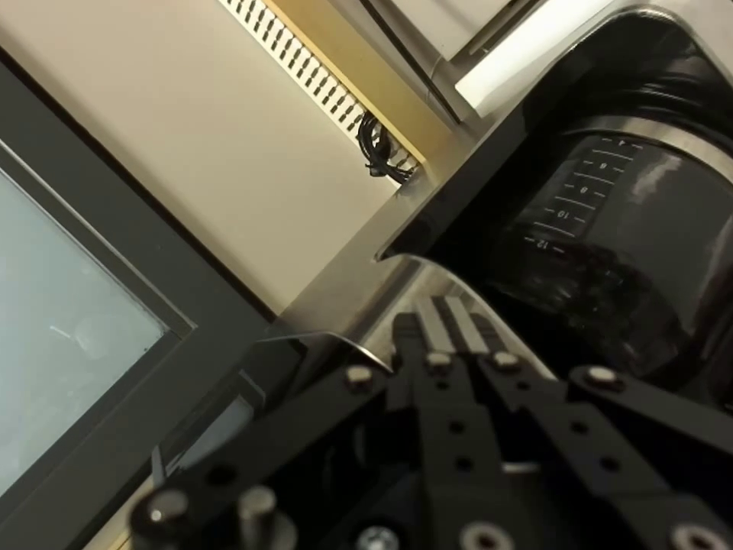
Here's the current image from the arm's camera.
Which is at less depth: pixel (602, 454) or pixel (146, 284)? pixel (602, 454)
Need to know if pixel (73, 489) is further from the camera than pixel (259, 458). yes
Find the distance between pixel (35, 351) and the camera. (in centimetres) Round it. 56 centimeters
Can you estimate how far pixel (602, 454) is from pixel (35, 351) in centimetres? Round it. 60 centimeters
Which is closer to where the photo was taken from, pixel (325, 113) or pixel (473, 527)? pixel (473, 527)
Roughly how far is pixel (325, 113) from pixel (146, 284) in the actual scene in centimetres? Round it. 28 centimeters
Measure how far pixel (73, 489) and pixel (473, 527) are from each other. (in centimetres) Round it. 55 centimeters
